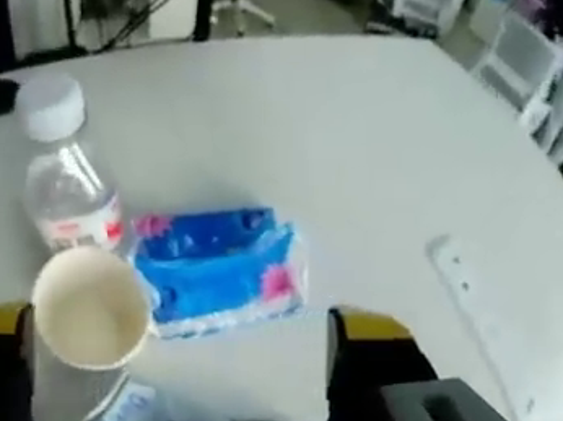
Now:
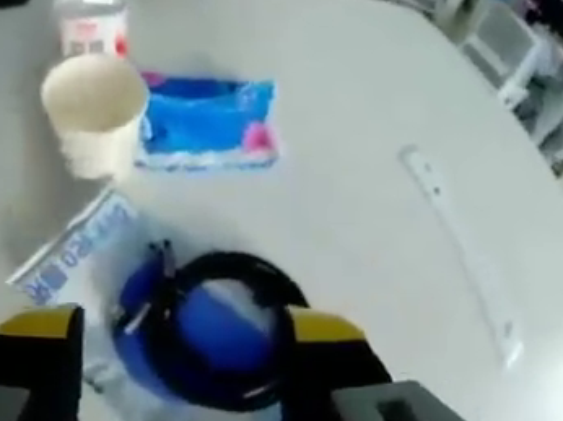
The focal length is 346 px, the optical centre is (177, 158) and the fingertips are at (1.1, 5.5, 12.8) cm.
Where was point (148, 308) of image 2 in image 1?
out of view
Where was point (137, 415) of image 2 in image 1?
out of view
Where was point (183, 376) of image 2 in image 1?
out of view
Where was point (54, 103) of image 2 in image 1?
[47, 318]
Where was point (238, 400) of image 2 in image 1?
out of view
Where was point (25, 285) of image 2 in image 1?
out of view
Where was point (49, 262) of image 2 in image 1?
out of view
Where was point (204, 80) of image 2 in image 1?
[214, 213]
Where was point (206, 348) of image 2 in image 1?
out of view
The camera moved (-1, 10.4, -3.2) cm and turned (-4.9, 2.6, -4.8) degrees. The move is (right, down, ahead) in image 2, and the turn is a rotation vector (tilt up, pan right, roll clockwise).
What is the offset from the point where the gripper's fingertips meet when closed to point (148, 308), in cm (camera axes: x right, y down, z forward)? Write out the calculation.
Match in image 1: out of view, so can't triangulate
Estimated depth: about 18.3 cm
Right of the camera: about -1.6 cm
Down from the camera: about 8.5 cm
Offset = (right, down, depth) - fingertips = (-1.6, 8.5, 18.3) - (1.1, 5.5, 12.8) = (-2.7, 3.0, 5.5) cm
Between the fingers? no
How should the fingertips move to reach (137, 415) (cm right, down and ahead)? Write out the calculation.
Match in image 1: out of view, so can't triangulate
Estimated depth: about 15.6 cm
Right of the camera: about -2.3 cm
Down from the camera: about 14.6 cm
Offset = (right, down, depth) - fingertips = (-2.3, 14.6, 15.6) - (1.1, 5.5, 12.8) = (-3.4, 9.1, 2.8) cm
Between the fingers? no
